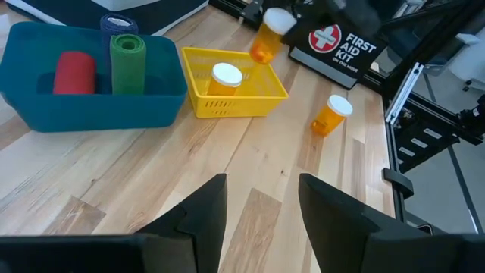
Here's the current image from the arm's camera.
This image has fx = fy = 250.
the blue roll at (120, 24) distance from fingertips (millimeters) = 279
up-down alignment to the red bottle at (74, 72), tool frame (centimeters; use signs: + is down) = -3.0
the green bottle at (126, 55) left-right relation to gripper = left
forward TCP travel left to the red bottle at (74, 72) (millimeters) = 217
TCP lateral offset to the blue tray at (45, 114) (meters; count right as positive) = -0.222
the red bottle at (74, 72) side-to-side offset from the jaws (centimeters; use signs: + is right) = -22.3
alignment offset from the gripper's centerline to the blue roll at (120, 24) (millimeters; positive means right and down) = (-156, -84)
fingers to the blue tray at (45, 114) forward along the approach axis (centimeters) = 15.5
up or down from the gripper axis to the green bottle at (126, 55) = up
